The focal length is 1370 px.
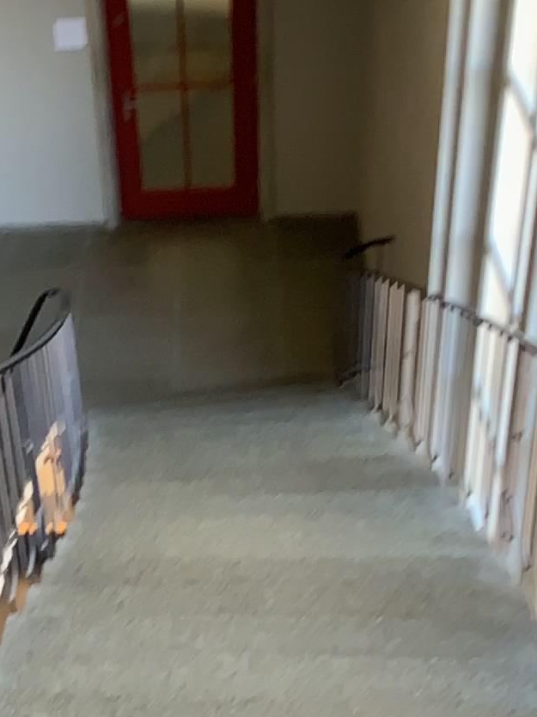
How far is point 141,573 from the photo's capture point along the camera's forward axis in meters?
4.39

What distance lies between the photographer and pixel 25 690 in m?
3.50

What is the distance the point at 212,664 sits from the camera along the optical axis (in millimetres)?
3675

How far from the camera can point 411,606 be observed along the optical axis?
13.6 feet

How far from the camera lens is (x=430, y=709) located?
3.40m

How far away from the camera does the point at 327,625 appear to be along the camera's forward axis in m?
3.98
